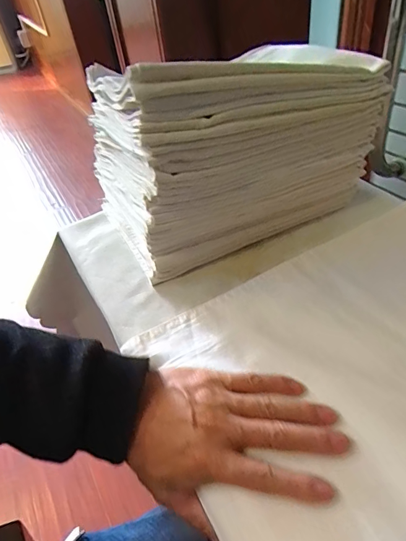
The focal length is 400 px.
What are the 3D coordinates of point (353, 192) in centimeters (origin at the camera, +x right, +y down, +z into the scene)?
(18.7, -9.7, 49.8)

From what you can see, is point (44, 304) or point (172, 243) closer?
point (172, 243)

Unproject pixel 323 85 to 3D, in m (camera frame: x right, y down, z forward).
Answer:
(0.116, -0.179, 0.388)

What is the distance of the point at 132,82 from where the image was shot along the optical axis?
32.1 cm

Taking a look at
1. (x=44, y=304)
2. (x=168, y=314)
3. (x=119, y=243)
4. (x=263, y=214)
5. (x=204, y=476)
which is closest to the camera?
(x=204, y=476)

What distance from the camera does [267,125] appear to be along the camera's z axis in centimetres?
38.2

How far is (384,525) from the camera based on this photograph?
25.6 cm

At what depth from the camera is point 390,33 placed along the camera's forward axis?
1.632 feet

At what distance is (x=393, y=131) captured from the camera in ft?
1.875

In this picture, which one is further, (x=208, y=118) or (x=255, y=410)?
(x=208, y=118)

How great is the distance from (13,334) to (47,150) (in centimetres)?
202.0

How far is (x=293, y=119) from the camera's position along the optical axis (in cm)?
39.4

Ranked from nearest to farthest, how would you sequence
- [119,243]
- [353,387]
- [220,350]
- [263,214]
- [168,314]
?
[353,387], [220,350], [168,314], [263,214], [119,243]

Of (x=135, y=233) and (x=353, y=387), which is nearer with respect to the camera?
(x=353, y=387)

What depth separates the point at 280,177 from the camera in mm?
431

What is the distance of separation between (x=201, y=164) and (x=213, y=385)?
0.643 ft

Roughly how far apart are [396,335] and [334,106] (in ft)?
0.762

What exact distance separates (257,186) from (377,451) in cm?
26.6

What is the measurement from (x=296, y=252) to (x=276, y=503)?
0.839ft

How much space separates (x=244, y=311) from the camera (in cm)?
39.4

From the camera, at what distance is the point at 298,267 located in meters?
0.426

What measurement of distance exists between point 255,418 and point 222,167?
0.225 meters

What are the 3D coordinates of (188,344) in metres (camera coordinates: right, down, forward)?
(-0.014, 0.069, 0.372)
